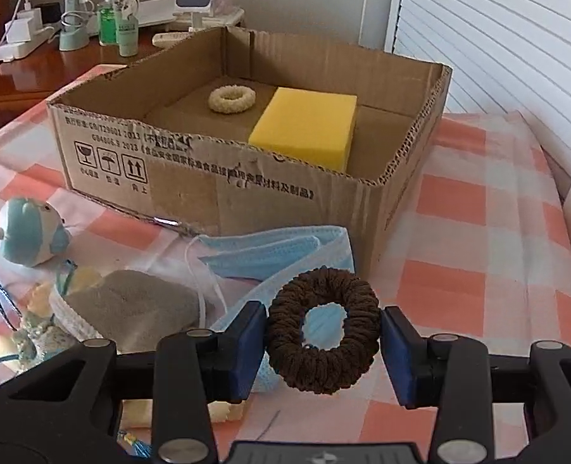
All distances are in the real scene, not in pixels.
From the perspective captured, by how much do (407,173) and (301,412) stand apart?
6.74 inches

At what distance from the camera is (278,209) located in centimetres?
27.2

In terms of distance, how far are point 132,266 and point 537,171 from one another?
0.368 metres

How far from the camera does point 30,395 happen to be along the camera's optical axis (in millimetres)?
73

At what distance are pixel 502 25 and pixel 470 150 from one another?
9.73 inches

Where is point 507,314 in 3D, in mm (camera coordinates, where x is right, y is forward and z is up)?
(137, 269, -53)

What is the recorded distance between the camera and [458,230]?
0.334m

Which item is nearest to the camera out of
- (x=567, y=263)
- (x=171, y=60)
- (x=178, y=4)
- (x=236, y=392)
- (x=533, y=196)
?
(x=236, y=392)

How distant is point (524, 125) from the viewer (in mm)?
488

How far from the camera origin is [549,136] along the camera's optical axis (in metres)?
0.459

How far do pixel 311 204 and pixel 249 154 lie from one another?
44mm

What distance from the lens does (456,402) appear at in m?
0.070

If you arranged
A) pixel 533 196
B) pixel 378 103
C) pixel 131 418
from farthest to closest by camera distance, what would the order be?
pixel 378 103, pixel 533 196, pixel 131 418

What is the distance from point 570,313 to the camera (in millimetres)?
269

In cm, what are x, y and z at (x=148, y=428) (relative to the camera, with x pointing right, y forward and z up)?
(-6.7, 20.7, -9.4)

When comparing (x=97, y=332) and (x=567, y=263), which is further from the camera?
(x=567, y=263)

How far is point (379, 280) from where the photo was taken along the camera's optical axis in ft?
0.966

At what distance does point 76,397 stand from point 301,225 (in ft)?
0.685

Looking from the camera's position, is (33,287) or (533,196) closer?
(33,287)

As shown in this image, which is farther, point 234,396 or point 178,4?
point 178,4

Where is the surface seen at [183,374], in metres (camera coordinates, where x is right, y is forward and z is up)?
(-0.019, 0.083, -0.026)

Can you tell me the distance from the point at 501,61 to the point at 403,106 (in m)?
0.211

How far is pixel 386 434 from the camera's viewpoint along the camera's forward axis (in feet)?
0.694
